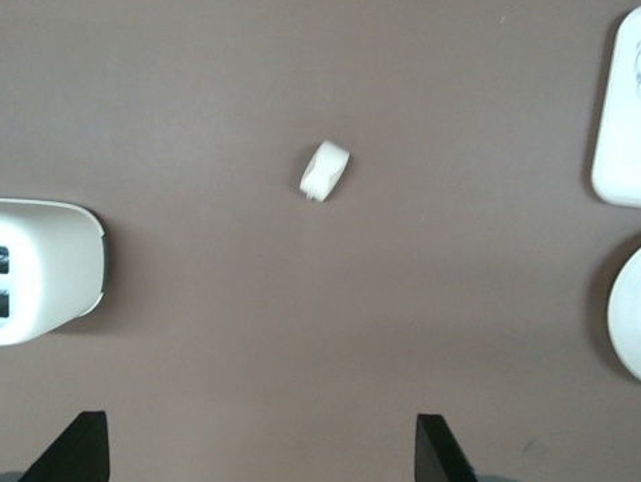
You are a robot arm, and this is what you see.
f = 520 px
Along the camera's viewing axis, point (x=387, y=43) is 23.5 inches out.
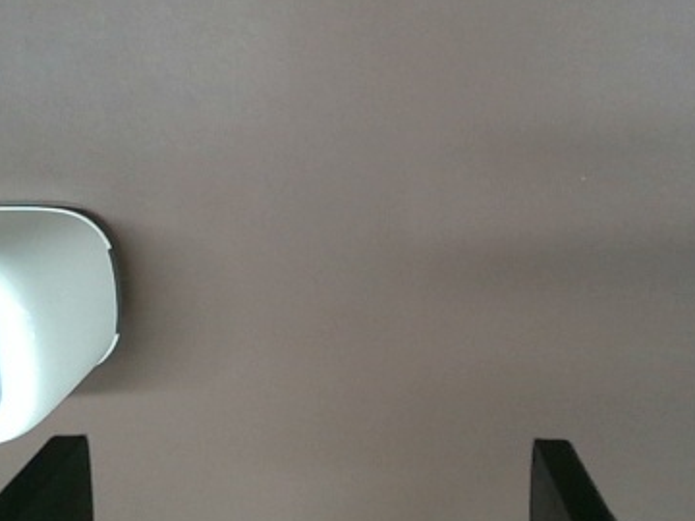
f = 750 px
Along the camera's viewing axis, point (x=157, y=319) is 23.8 inches out.
